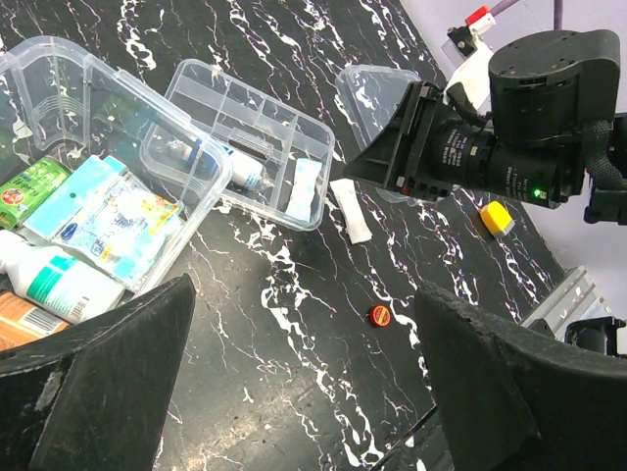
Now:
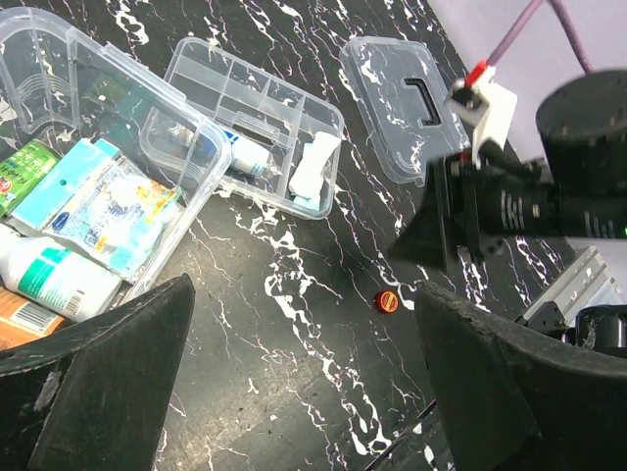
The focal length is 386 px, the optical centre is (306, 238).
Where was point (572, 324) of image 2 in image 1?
[562, 340]
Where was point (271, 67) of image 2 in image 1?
[271, 91]
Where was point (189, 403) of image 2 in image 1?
[186, 411]
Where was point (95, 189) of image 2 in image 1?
[103, 202]
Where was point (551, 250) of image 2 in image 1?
[540, 269]
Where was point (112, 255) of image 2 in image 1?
[116, 264]
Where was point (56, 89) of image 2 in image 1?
[69, 110]
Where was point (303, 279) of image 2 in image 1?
[298, 292]
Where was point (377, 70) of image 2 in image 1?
[371, 95]
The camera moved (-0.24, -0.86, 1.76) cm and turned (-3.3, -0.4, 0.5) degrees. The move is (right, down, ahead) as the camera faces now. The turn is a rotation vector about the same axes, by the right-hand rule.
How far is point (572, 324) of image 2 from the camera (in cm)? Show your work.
Same point in image 1: (562, 340)
Lens distortion: small
Corrected for the turn = (562, 340) rotated by (3.3, 0.4, -0.5) degrees = (563, 315)
Shift in x = 563 - 572 = -9 px, too small to triangulate
Depth by eye ~ 59.9 cm
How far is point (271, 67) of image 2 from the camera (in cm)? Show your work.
Same point in image 1: (271, 91)
Lens distortion: small
Corrected for the turn = (271, 91) rotated by (3.3, 0.4, -0.5) degrees = (271, 65)
Shift in y = 65 - 67 = -2 px, too small to triangulate
Depth by eye ~ 47.8 cm
